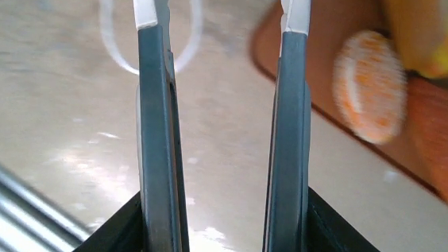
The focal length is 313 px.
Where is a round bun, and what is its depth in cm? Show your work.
Position in the image: (369, 86)
Endpoints: (369, 30), (369, 141)
Size in pixels = 141 - 30 = 111 px
Physical size ≈ 11.2 cm
Distance from the camera = focal length · physical size / size in pixels = 313 · 11.2 / 111 = 31.6 cm
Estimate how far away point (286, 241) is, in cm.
7.5
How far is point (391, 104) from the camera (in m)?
0.287
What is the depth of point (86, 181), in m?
0.346
